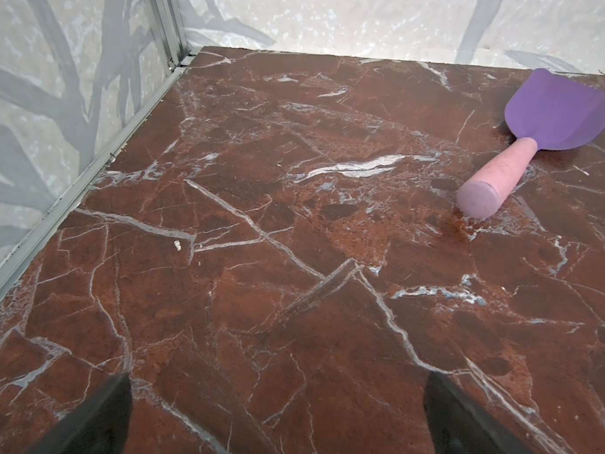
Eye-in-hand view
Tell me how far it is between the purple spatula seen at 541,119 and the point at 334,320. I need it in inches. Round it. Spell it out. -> ten inches
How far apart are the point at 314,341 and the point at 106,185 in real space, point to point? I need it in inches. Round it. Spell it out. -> eight inches
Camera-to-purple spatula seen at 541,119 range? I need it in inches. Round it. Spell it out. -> eleven inches
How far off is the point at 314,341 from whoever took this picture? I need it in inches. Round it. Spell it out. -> seven inches
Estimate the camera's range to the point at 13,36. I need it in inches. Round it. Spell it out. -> nine inches
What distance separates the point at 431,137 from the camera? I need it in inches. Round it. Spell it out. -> eleven inches
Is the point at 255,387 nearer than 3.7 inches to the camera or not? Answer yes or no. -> no
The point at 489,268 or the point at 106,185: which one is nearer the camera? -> the point at 489,268
